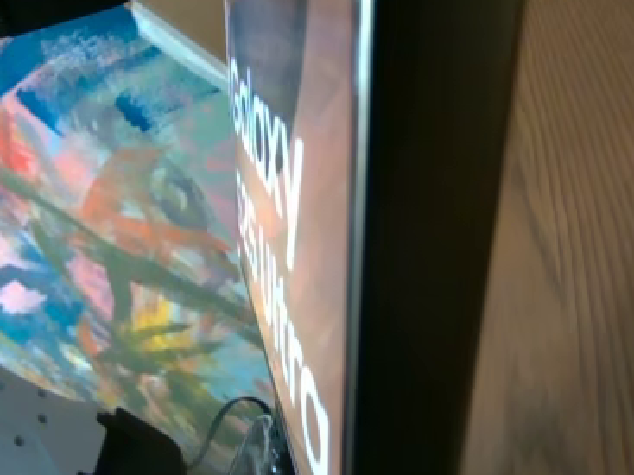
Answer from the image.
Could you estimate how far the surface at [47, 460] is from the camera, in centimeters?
27.7 centimeters
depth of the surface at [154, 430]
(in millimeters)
334 millimeters
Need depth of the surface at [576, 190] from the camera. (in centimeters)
36.0 centimeters
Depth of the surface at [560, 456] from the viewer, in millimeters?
266 millimeters
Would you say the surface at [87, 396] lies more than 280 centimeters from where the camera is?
no
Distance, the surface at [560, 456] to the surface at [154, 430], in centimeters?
22.5 centimeters
